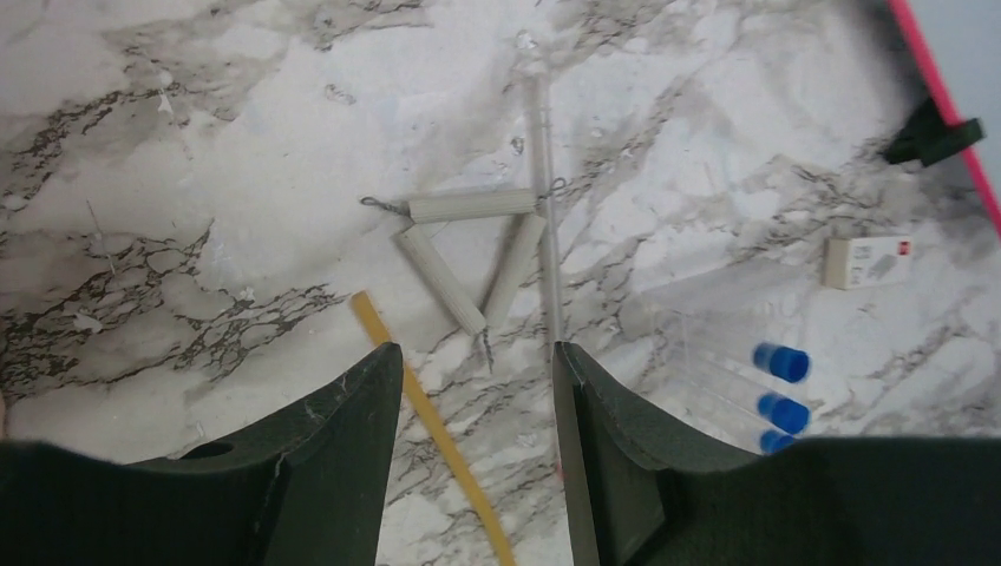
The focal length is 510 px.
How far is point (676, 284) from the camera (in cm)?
27.5
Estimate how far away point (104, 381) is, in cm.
19.4
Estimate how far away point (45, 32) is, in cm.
17.2
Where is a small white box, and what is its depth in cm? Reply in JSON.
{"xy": [871, 260], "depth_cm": 30.2}
